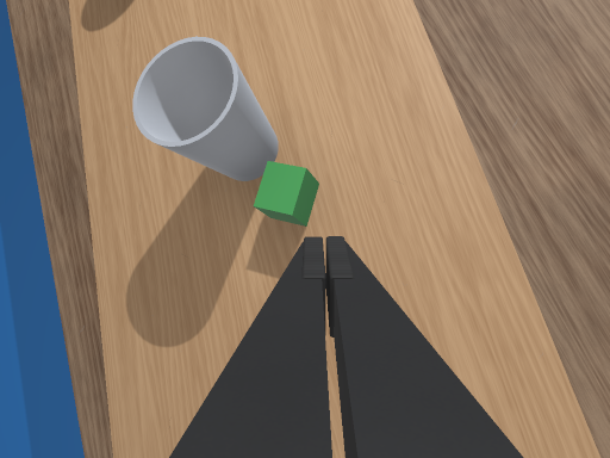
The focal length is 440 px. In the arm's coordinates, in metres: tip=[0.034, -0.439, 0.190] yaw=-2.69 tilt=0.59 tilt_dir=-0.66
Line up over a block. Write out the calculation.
Block: at (286, 193)
Where the gripper would land: (381, 296)
Offset right in the picture ≈ -0.055 m
Offset up in the picture ≈ 0.068 m
Picture right, in the arm's axes = (cos(yaw), sin(yaw)) = (cos(-2.69), sin(-2.69)) = (-0.900, -0.436)
Picture up, in the arm's axes = (-sin(yaw), cos(yaw)) = (0.436, -0.900)
Move = offset right × picture right + offset up × picture up = -0.055 × (-0.900, -0.436) + 0.068 × (0.436, -0.900) = (0.079, -0.037) m
Goal = tip + move = (0.034, -0.439) + (0.079, -0.037) = (0.113, -0.476) m
Length of the move = √(0.079² + (-0.037)²) = 0.087 m
Lined up before moving (within 0.02 m)? 0.087 ≥ 0.02, so no
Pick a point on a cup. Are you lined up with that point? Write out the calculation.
Cup: at (195, 101)
Where the gripper would land: (381, 296)
Offset right in the picture ≈ -0.118 m
Offset up in the picture ≈ 0.139 m
Picture right, in the arm's axes = (cos(yaw), sin(yaw)) = (cos(-2.69), sin(-2.69)) = (-0.900, -0.436)
Picture up, in the arm's axes = (-sin(yaw), cos(yaw)) = (0.436, -0.900)
Move = offset right × picture right + offset up × picture up = -0.118 × (-0.900, -0.436) + 0.139 × (0.436, -0.900) = (0.167, -0.074) m
Goal = tip + move = (0.034, -0.439) + (0.167, -0.074) = (0.201, -0.513) m
Length of the move = √(0.167² + (-0.074)²) = 0.183 m
Lined up (within 0.02 m)? 0.183 ≥ 0.02, so no
